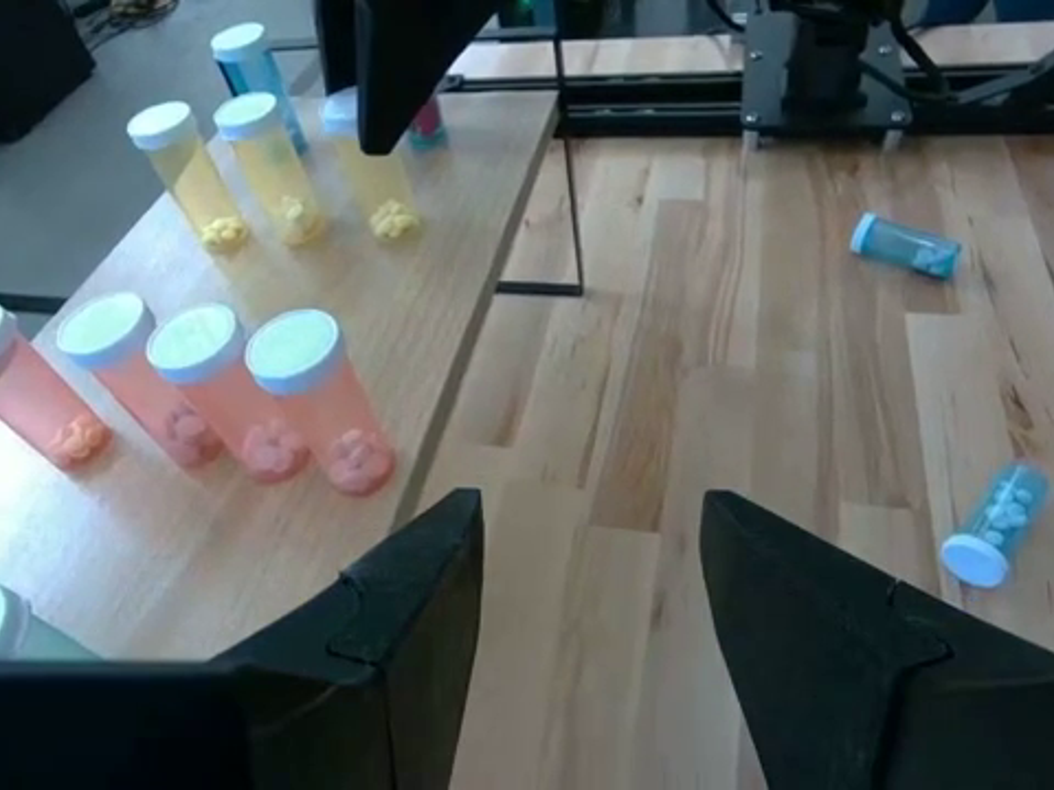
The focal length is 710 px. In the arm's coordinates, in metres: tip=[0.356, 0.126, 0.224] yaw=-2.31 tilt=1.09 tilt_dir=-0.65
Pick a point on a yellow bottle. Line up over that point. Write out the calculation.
Yellow bottle: at (251, 113)
Spot straight below the gripper: below the image
Gap right in the image ≈ -0.132 m
Gap up in the image ≈ 0.216 m
Image right, in the arm's axes = (cos(yaw), sin(yaw)) = (cos(-2.31), sin(-2.31)) = (-0.674, -0.739)
Image up, in the arm's axes = (-sin(yaw), cos(yaw)) = (0.739, -0.674)
Move = gap right · image right + gap up · image up = -0.132 · (-0.674, -0.739) + 0.216 · (0.739, -0.674) = (0.249, -0.048) m
New position = tip + move = (0.356, 0.126) + (0.249, -0.048) = (0.605, 0.078) m
Length of the move = √(0.249² + (-0.048)²) = 0.254 m
Already lined up (within 0.02 m)? 0.254 ≥ 0.02, so no
